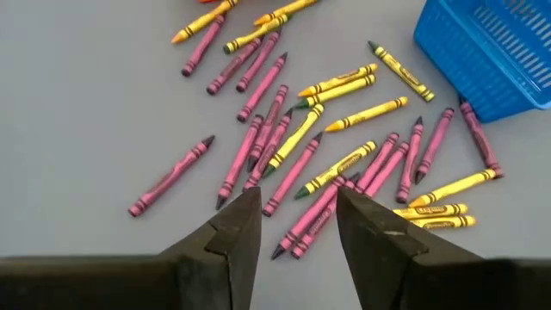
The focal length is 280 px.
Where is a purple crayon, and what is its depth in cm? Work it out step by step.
Pixel: (148, 198)
Opposite edges: (131, 214), (214, 136)
Size in pixels = sqrt((214 - 131)**2 + (214 - 136)**2) = 114 px
Actual size ~ 9.2 cm
Distance = focal length * actual size / size in pixels = 280 * 9.2 / 114 = 22.6 cm
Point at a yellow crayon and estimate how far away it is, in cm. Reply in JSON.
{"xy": [480, 176], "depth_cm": 25.4}
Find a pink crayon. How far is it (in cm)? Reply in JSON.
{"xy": [278, 65], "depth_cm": 28.1}
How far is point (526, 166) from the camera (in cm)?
26.9
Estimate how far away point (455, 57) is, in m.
0.28
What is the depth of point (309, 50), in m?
0.30
